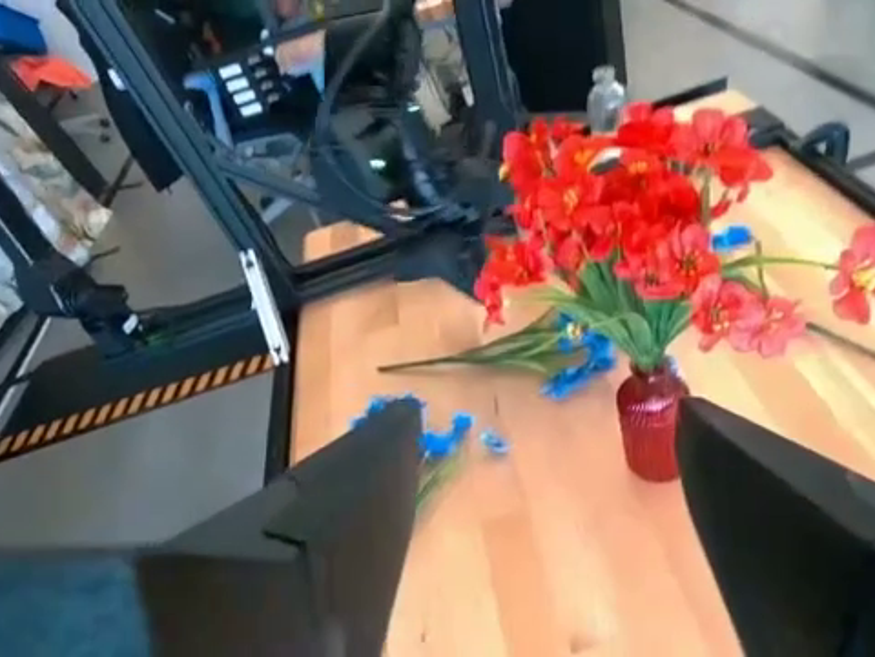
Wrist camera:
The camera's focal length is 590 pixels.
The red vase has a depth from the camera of 46.5 centimeters.
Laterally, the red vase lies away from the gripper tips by 10.9 centimeters right.
